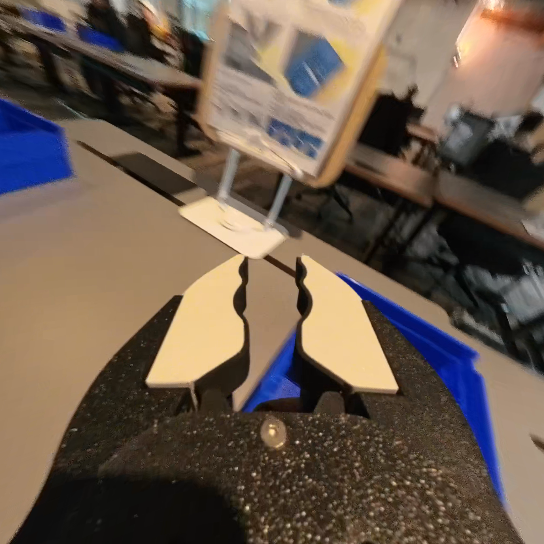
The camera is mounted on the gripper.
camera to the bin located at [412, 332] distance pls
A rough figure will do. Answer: 334 millimetres
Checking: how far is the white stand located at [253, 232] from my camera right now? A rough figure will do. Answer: 543 millimetres
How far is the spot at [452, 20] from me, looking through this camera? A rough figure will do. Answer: 4438 millimetres
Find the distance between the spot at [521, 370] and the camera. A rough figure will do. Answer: 481 millimetres
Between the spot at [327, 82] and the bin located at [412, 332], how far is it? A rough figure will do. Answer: 428 millimetres
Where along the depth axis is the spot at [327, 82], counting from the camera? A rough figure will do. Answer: 386 millimetres
